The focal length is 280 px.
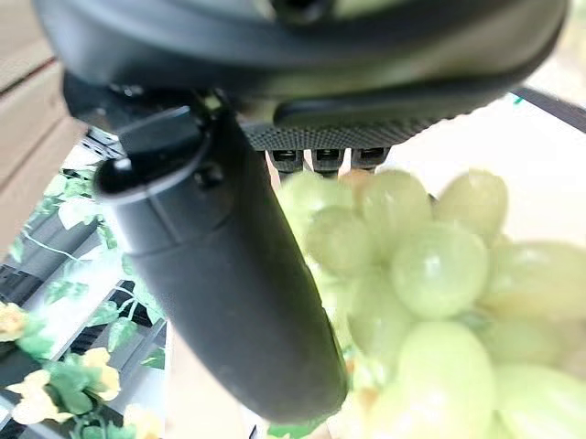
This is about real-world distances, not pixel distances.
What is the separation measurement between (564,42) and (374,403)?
16.8cm

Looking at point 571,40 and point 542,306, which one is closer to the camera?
point 542,306

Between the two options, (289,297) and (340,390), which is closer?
(289,297)

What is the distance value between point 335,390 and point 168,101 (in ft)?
0.282

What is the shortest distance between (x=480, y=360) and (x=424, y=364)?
0.015 metres

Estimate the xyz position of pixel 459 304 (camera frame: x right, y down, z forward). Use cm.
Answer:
(4.8, 2.2, 7.8)

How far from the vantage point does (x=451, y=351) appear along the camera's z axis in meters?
0.072

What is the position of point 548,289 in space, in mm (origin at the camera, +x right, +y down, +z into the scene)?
(75, 18, 79)

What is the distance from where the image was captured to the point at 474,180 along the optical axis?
84 mm

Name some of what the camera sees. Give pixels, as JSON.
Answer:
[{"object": "grapes", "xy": [430, 275]}]

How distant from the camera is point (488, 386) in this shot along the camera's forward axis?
7.1 centimetres

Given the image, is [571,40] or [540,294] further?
[571,40]

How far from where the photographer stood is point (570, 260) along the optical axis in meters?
0.080

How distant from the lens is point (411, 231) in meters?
0.086

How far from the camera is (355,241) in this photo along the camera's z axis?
0.088m

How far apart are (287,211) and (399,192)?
0.039 meters

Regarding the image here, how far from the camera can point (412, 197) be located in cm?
8.8

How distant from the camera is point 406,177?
0.090 meters
